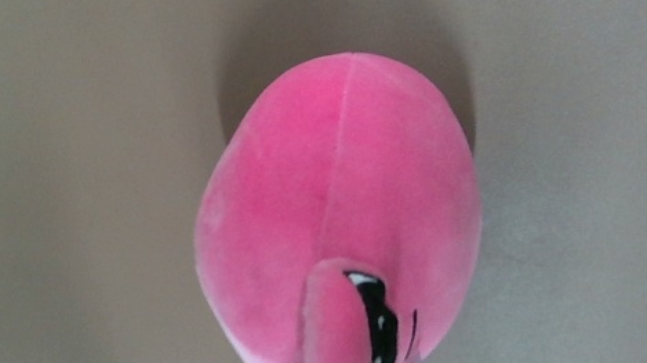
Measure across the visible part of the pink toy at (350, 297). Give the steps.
Real size: about 12.6 cm
Opposite edges: (197, 215), (438, 344)
Apparent size = sqrt((438 - 197)^2 + (344 - 215)^2) = 273 px
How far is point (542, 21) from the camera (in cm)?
25.9
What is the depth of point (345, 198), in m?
0.201
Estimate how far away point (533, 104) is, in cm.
27.8
